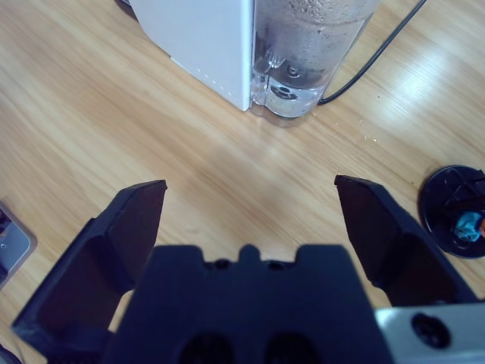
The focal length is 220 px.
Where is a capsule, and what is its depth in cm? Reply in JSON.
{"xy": [470, 226], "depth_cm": 22.3}
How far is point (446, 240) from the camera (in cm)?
25.1
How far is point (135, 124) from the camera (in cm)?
27.9
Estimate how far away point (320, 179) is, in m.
0.271
